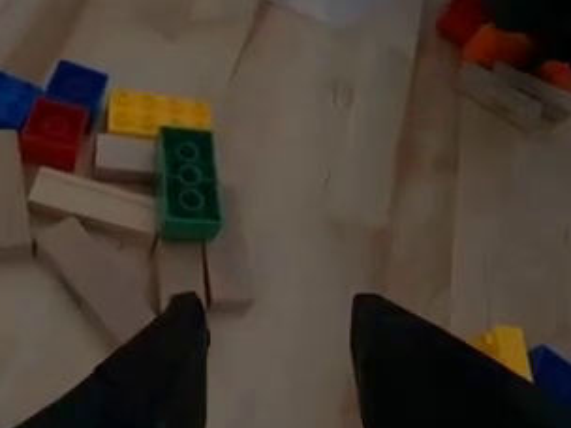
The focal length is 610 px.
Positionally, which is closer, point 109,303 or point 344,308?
point 109,303

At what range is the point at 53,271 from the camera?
316 mm

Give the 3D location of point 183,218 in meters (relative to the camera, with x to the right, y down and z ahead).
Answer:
(-0.056, 0.003, 0.326)

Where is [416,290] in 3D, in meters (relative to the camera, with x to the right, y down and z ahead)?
(0.083, 0.049, 0.401)

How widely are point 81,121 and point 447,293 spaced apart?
0.256m

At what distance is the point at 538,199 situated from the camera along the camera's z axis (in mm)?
492

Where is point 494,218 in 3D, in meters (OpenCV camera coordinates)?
(0.153, 0.004, 0.463)

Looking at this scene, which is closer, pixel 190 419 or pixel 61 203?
pixel 190 419

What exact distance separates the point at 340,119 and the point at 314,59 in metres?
0.061

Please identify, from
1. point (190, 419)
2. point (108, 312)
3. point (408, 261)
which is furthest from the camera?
point (408, 261)

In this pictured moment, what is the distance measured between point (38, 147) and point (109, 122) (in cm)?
4.6

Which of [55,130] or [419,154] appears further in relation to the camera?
[419,154]

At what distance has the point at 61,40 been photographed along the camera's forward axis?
1.323 feet

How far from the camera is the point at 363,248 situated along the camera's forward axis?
40.3 centimetres

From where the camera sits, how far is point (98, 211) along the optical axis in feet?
1.089

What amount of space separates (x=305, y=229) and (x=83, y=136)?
149mm

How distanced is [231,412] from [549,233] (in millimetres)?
291

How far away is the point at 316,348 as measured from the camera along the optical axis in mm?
352

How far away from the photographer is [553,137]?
1.780 feet

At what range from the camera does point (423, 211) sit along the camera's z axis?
440 millimetres

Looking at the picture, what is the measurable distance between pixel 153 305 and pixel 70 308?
0.044m

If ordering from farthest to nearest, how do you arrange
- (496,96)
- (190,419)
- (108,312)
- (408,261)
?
(496,96) → (408,261) → (108,312) → (190,419)

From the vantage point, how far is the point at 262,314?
350 millimetres
